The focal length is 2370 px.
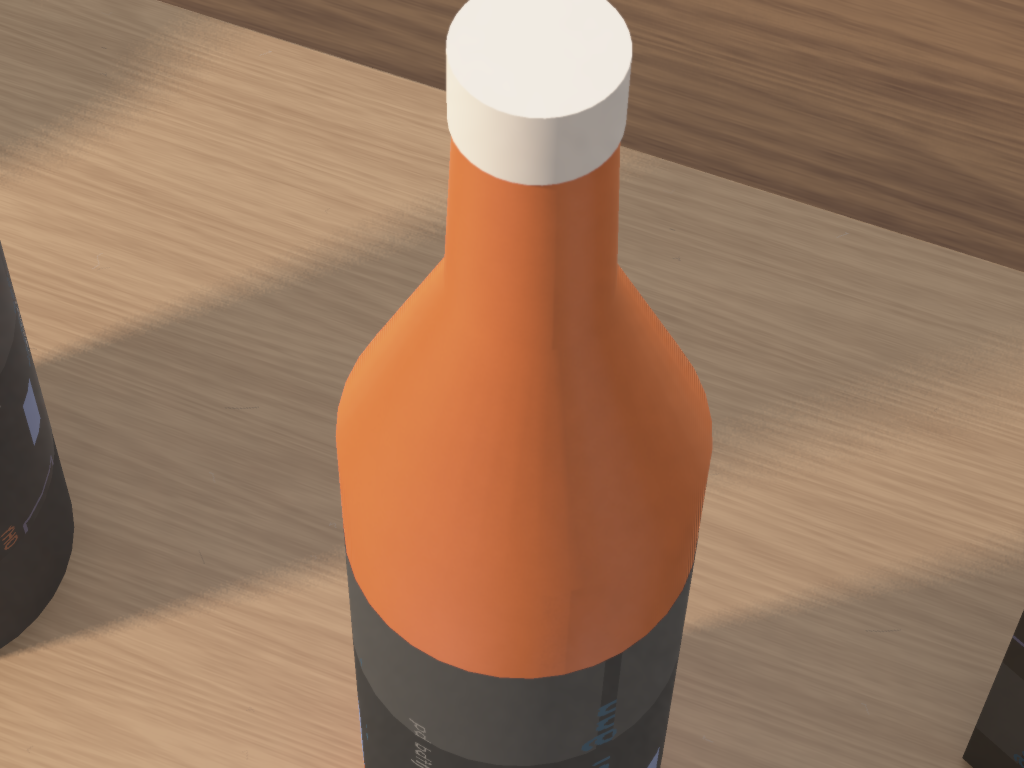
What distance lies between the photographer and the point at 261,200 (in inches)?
29.27

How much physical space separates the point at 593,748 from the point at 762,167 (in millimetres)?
1346

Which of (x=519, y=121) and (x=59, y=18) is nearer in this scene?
(x=519, y=121)

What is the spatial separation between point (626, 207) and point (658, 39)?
1.19m

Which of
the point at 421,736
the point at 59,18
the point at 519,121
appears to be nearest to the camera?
the point at 519,121

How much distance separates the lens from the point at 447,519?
451 mm

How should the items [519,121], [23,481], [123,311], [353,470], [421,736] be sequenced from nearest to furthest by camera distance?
[519,121]
[353,470]
[421,736]
[23,481]
[123,311]

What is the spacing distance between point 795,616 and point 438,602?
0.22 meters

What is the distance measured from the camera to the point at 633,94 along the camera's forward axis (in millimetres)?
1874

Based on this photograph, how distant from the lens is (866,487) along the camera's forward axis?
68.9 cm

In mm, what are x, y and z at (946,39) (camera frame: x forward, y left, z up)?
(1911, -350, 278)

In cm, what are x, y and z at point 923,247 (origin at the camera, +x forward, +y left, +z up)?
(73.8, -12.8, 4.2)

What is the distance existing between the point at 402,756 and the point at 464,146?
19.9cm

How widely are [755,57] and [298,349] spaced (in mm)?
1239

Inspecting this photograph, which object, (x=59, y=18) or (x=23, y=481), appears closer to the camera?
(x=23, y=481)

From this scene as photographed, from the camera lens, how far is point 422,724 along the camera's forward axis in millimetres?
520

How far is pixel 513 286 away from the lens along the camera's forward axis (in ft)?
1.35

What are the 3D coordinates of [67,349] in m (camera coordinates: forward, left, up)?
(0.711, 0.133, 0.010)

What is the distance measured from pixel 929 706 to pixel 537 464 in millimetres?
248

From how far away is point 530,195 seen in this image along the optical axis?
1.285 feet

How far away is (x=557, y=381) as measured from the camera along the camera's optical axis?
0.43m

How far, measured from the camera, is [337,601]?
2.184 feet

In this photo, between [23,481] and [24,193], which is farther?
[24,193]
